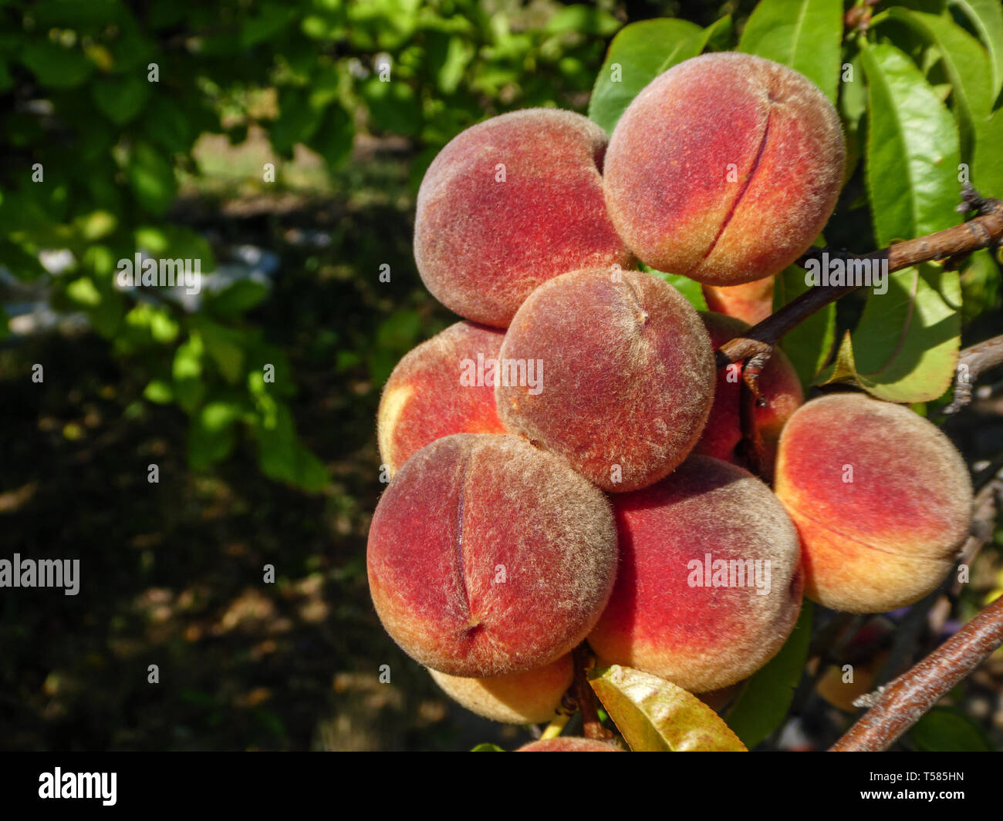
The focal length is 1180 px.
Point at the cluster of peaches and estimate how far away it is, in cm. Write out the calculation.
Position in the image: (633, 409)
Edge pixels: (558, 745), (673, 68)
Apparent span = sqrt((673 - 558)^2 + (745 - 68)^2) = 687 px
Physical span ≈ 17.3 cm
Depth = focal length * physical span / apparent span = 1180 * 17.3 / 687 = 29.7 cm
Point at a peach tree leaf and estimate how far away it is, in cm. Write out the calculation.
Position in the image: (906, 149)
Edge pixels: (893, 46), (921, 234)
Apparent span = sqrt((921 - 893)^2 + (234 - 46)^2) = 190 px
Physical span ≈ 5.7 cm
Depth = focal length * physical span / apparent span = 1180 * 5.7 / 190 = 35.4 cm
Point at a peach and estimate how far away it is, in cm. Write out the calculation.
Position in the image: (488, 556)
Edge pixels: (366, 561), (615, 550)
Apparent span = sqrt((615 - 366)^2 + (561 - 550)^2) = 249 px
Physical span ≈ 6.0 cm
Depth = focal length * physical span / apparent span = 1180 * 6.0 / 249 = 28.4 cm
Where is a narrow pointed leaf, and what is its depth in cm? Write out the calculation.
Position in the image: (659, 713)
Edge pixels: (589, 681), (743, 749)
Apparent span = sqrt((743 - 589)^2 + (749 - 681)^2) = 168 px
Physical span ≈ 4.1 cm
Depth = focal length * physical span / apparent span = 1180 * 4.1 / 168 = 28.8 cm
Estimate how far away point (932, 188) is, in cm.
35.0
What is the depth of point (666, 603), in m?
0.298
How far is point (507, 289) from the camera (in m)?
0.315
